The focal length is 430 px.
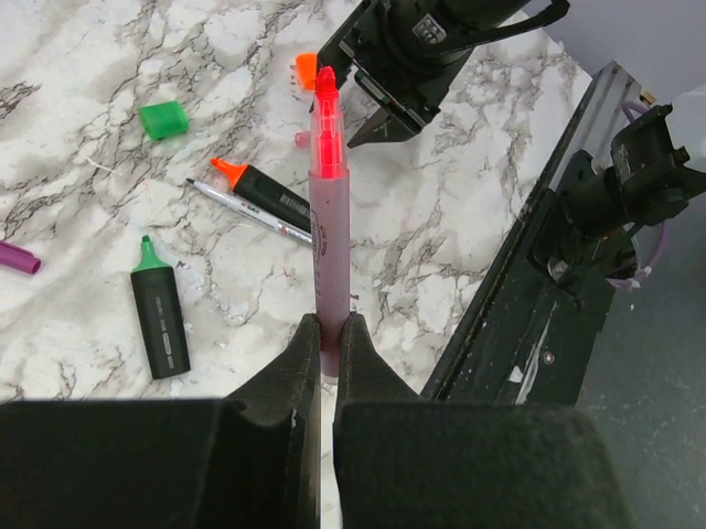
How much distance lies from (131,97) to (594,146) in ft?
1.790

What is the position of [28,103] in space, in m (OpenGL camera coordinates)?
(-0.238, 0.121, -0.310)

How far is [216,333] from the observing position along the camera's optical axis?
0.311m

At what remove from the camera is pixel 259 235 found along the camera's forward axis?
0.347m

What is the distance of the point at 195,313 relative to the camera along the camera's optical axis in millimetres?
310

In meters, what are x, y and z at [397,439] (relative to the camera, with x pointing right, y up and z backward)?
(0.003, -0.013, -0.033)

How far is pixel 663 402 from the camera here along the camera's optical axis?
18.19 inches

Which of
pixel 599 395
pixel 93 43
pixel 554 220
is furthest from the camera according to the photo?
pixel 554 220

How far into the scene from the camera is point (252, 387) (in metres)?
0.086

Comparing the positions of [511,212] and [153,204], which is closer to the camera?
[153,204]

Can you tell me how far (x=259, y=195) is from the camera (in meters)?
0.343

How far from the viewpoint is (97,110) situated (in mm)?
328

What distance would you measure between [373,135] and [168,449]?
327 millimetres

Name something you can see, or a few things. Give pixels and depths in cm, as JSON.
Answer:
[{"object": "magenta cap", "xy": [18, 257], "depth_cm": 26.9}, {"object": "green-tipped marker", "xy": [160, 314], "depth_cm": 28.6}, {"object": "green cap", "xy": [163, 119], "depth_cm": 33.2}, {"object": "thin pink pen", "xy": [331, 220], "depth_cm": 12.1}, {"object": "grey pen", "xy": [250, 213], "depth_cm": 34.1}, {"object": "orange-tipped marker", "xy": [265, 195], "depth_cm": 34.4}]

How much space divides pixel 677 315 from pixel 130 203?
1.972 feet

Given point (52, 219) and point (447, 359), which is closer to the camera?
point (52, 219)

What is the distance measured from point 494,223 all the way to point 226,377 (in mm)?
307

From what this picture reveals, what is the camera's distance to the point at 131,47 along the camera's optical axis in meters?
0.356
